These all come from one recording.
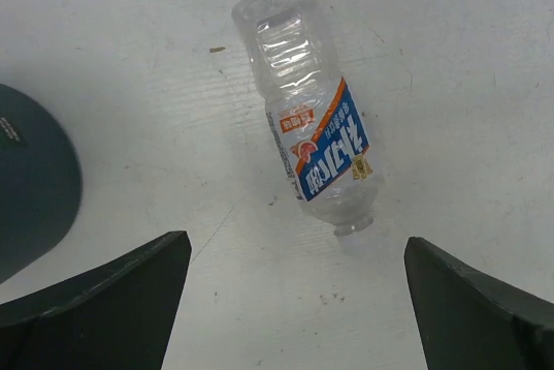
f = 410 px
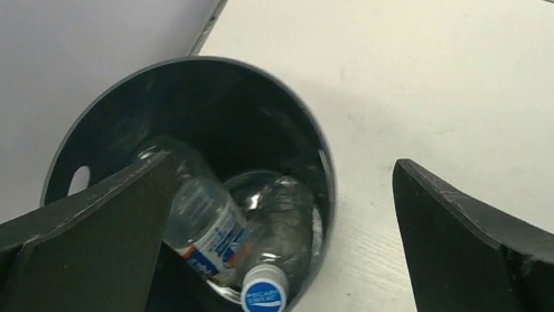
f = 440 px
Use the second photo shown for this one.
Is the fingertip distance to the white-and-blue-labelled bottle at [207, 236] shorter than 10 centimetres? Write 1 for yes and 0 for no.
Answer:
0
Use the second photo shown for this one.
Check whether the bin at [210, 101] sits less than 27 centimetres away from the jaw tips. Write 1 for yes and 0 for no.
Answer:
1
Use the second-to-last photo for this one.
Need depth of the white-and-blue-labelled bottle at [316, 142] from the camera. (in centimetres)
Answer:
about 27.3 centimetres
